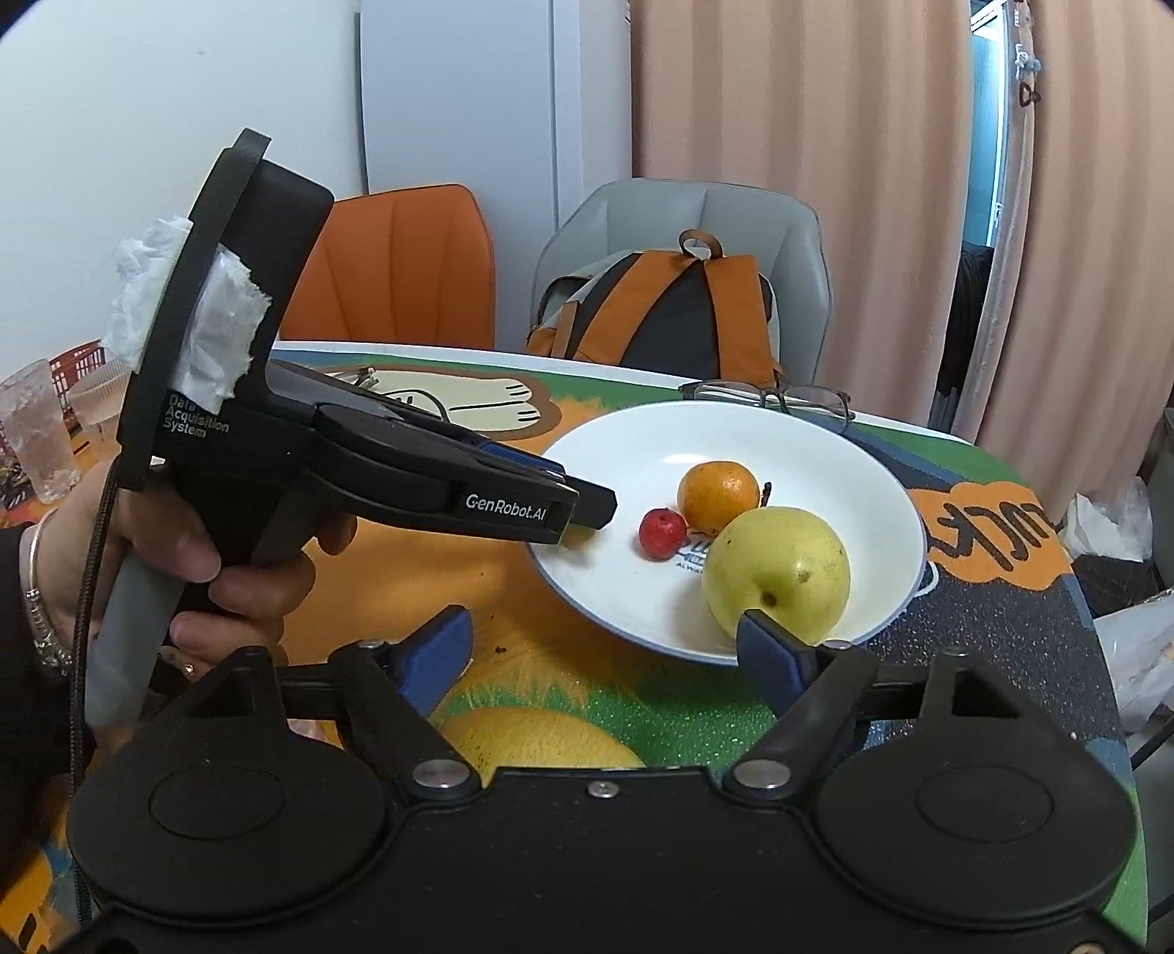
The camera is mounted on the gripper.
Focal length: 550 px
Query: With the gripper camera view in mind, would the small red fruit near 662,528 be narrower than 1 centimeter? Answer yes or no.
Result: no
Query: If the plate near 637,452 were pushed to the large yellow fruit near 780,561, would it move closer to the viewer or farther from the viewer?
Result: closer
